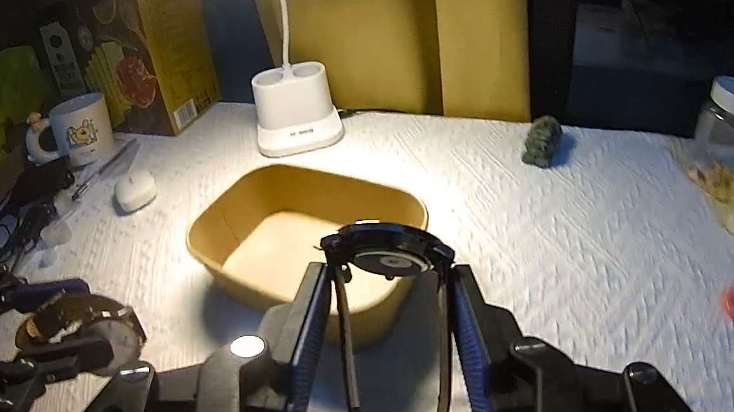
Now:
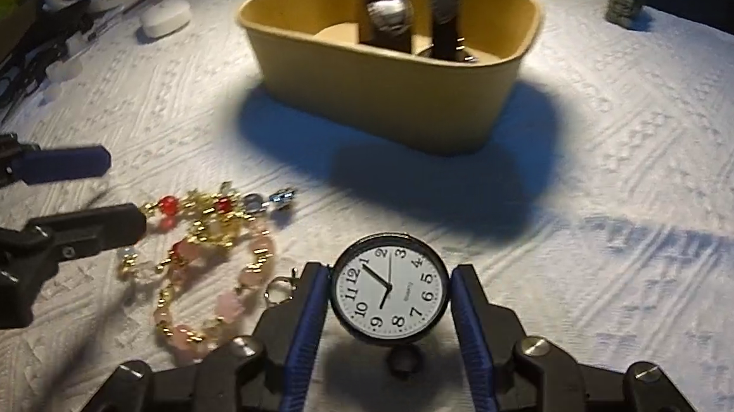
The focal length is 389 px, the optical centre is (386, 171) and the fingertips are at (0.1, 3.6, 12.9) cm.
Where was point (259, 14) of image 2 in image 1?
[204, 230]
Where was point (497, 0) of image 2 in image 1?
[393, 204]
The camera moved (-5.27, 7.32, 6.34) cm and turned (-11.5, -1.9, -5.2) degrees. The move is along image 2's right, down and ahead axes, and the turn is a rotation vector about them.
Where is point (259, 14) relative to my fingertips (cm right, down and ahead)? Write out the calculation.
In image 1: (204, 230)
Lens distortion: too large to triangulate
Depth by eye ≈ 22.1 cm
Right of the camera ≈ -8.0 cm
Down from the camera ≈ -9.9 cm
From the fingertips = (right, down, depth) - fingertips = (-8.0, -9.9, 22.1) - (0.1, 3.6, 12.9) = (-8.1, -13.5, 9.2) cm
If I closed now, would that point be between the fingertips? no
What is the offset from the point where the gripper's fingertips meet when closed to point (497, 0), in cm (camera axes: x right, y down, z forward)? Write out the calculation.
In image 1: (393, 204)
Lens distortion: too large to triangulate
Depth by eye ≈ 22.2 cm
Right of the camera ≈ 7.0 cm
Down from the camera ≈ -10.8 cm
From the fingertips = (right, down, depth) - fingertips = (7.0, -10.8, 22.2) - (0.1, 3.6, 12.9) = (6.9, -14.4, 9.3) cm
If I closed now, would that point be between the fingertips? no
